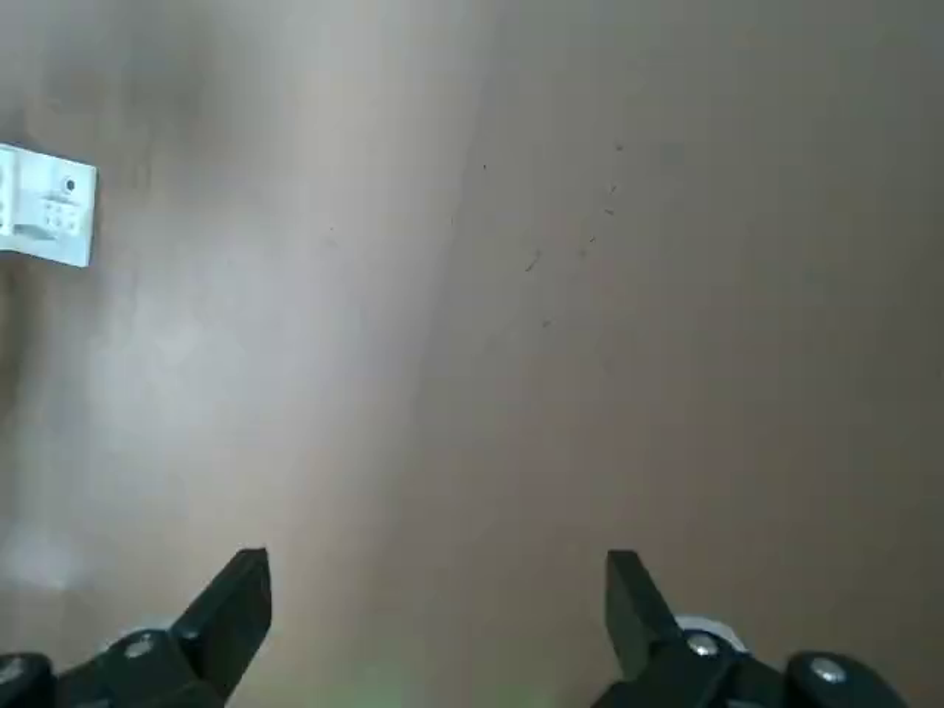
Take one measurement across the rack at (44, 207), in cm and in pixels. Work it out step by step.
Actual size ≈ 9.9 cm
Opposite edges: (43, 258), (49, 155)
Apparent size = √((49 - 43)² + (258 - 155)²) = 103 px
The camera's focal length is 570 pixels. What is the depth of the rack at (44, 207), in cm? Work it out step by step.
Depth = focal length · actual size / apparent size = 570 · 9.9 / 103 = 54.8 cm
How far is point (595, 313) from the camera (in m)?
0.543
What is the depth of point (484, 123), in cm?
51.7
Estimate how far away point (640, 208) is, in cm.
52.1
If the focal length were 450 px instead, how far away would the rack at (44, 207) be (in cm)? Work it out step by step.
Depth = focal length · actual size / apparent size = 450 · 9.9 / 103 = 43.3 cm
